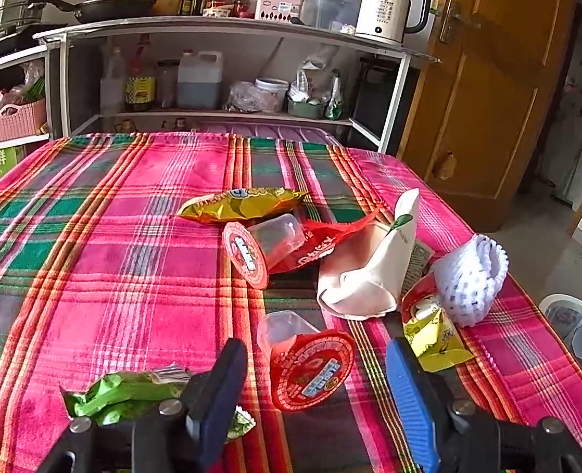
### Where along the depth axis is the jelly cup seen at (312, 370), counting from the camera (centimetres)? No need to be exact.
around 13 cm

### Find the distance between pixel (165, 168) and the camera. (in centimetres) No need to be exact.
around 34 cm

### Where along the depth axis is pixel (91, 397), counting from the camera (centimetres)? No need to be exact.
around 10 cm

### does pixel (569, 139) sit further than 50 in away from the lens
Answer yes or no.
yes

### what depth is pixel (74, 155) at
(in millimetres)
around 356 mm

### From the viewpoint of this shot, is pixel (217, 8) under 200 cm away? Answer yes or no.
yes

